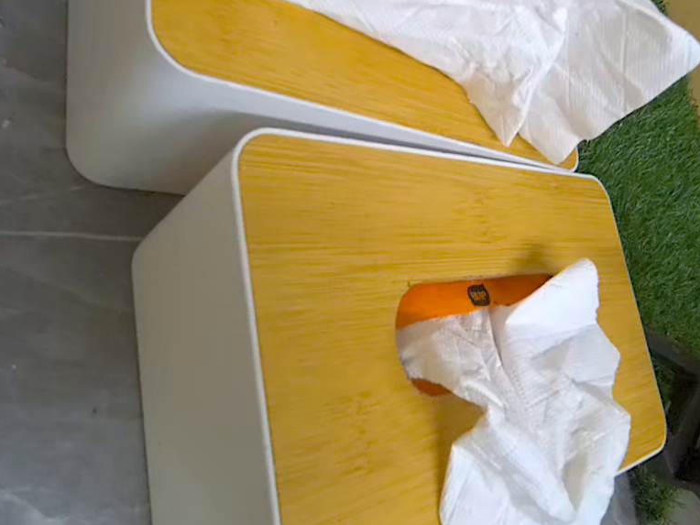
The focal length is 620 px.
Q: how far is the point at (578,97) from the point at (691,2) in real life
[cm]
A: 65.1 cm
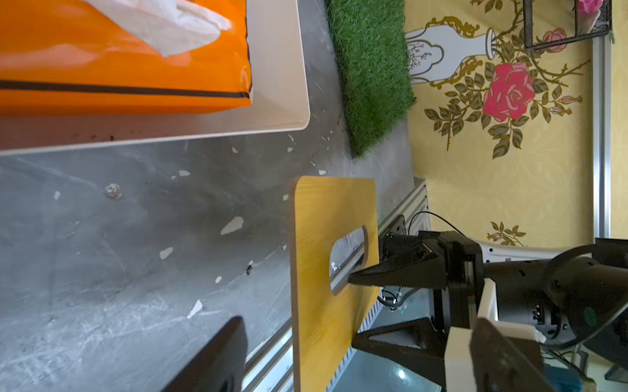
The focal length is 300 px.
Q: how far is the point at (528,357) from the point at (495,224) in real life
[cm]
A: 70.2 cm
